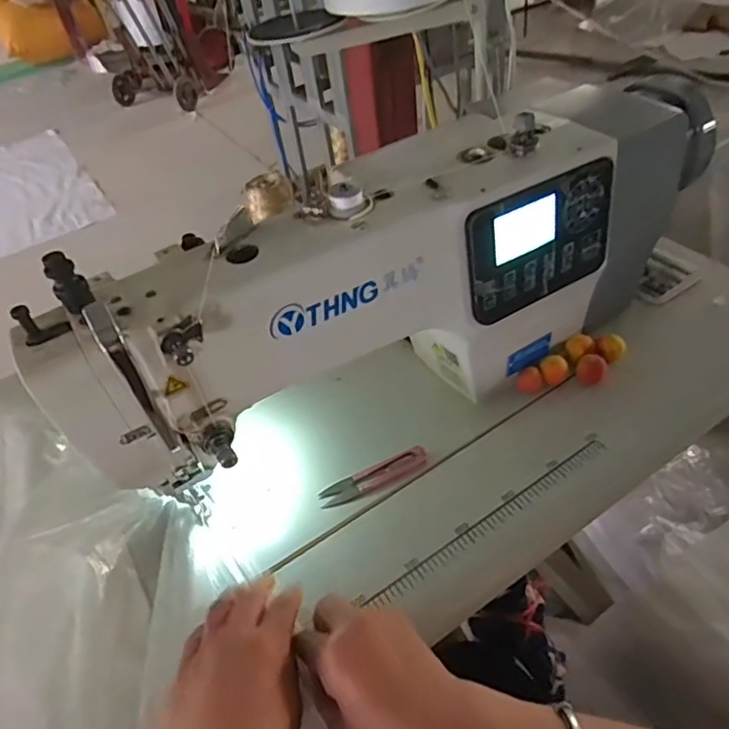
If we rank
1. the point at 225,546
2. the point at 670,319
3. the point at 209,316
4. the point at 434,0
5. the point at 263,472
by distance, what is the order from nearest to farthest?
the point at 209,316
the point at 225,546
the point at 263,472
the point at 670,319
the point at 434,0

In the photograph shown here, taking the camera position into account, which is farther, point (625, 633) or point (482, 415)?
point (625, 633)

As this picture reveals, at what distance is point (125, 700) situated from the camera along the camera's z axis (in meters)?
0.392

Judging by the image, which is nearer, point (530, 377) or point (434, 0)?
point (530, 377)

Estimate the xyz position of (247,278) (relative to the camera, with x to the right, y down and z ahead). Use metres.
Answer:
(-0.077, -0.056, 0.375)

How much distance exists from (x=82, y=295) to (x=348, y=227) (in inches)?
6.99

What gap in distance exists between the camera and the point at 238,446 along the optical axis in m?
0.550

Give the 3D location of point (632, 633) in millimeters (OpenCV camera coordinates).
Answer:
(318, 319, 665)

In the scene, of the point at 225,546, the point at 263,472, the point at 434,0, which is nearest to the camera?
the point at 225,546

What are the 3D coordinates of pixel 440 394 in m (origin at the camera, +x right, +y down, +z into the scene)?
(0.077, 0.030, 0.567)

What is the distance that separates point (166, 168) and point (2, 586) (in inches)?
96.88

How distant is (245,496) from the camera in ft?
1.698

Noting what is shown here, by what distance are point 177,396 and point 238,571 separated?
0.171 meters

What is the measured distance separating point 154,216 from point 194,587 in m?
2.114

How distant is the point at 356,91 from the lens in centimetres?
108.8

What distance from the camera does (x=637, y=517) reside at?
987 mm

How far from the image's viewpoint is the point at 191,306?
35.4 cm

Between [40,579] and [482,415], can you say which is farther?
[482,415]

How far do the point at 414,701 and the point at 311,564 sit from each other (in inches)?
6.10

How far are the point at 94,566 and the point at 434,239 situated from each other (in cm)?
37.1

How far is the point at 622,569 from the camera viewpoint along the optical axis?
3.267 feet

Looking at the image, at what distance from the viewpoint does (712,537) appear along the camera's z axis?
733 millimetres

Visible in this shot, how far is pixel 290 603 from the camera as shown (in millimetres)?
400
